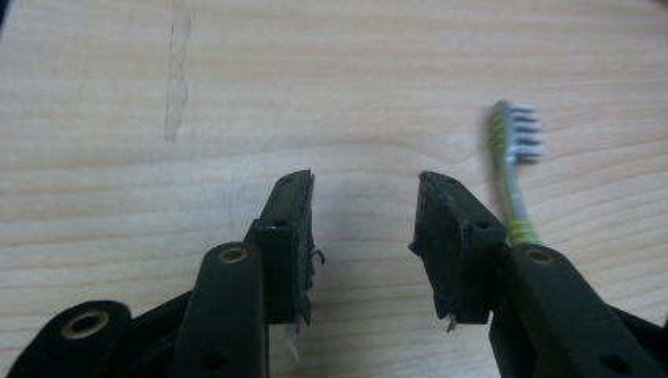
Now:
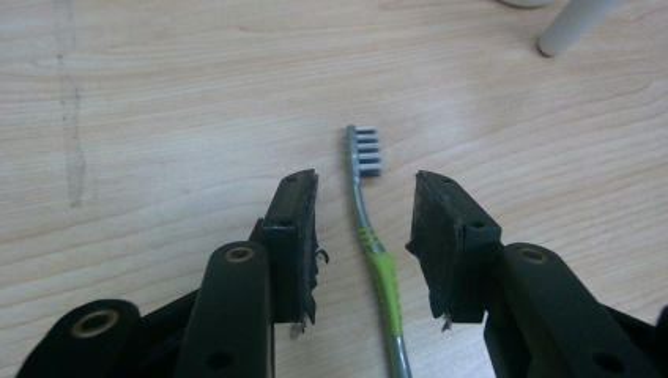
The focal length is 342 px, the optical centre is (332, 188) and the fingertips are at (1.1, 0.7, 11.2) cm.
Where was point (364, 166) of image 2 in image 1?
[521, 148]
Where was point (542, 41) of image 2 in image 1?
out of view
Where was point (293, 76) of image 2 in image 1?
[430, 43]
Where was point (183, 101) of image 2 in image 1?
[304, 48]
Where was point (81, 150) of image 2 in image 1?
[184, 81]
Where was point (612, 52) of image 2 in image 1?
out of view
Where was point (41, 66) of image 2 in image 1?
out of view
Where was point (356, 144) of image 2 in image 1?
[512, 122]
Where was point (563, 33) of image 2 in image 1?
out of view
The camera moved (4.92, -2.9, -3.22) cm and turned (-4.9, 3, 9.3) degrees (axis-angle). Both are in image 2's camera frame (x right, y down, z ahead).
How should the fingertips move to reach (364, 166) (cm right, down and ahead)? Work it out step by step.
Match in image 1: (521, 148)
Lens distortion: small
With the camera's turn undone = (521, 148) rotated by (4.9, -3, -9.3) degrees = (490, 91)
Disparity in x = 490 − 364 = 126 px
Pixels from centre = 490 − 332 = 158 px
Depth = (focal length × move right − pixels from centre × move ahead) / disparity = (342 × 4.92 − 158 × (-3.22)) / 126 = (1682.64 − (-508.76)) / 126 = 2191.4 / 126 = 17.4 cm
Right of the camera = (x − centre x) × depth / focal length = (364 − 332) × 17.4 / 342 = 1.6 cm
Down from the camera = (y − centre y) × depth / focal length = (166 − 188) × 17.4 / 342 = -1.1 cm
Offset = (right, down, depth) − fingertips = (1.6, -1.1, 17.4) − (1.1, 0.7, 11.2) = (0.5, -1.8, 6.2) cm
Is that point where the fingertips would close? no
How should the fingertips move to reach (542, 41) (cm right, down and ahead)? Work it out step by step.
Match in image 1: out of view, so can't triangulate
Depth ≈ 21.0 cm
Right of the camera ≈ 13.1 cm
Down from the camera ≈ -9.1 cm
Offset = (right, down, depth) − fingertips = (13.1, -9.1, 21.0) − (1.1, 0.7, 11.2) = (12.0, -9.8, 9.8) cm
Is that point where the fingertips would close? no
